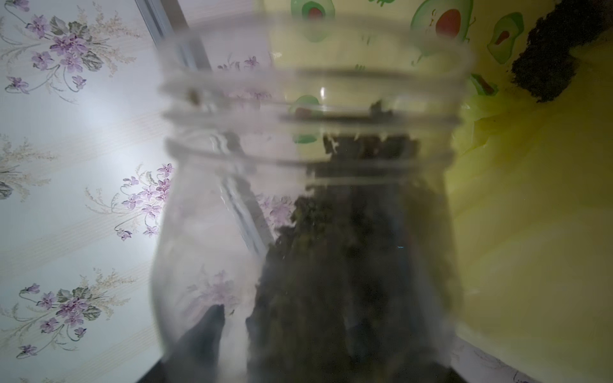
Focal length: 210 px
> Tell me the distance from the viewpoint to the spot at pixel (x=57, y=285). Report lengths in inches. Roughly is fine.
I'd say 14 in.
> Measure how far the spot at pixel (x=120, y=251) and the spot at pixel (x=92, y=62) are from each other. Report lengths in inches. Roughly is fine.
I get 11 in.
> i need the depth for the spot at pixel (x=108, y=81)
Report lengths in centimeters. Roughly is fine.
Maybe 33 cm.
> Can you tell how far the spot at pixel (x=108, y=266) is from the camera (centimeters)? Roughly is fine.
Looks like 37 cm.
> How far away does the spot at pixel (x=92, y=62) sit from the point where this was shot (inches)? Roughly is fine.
Roughly 13 in from the viewpoint.
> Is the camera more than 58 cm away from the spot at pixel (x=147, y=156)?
no
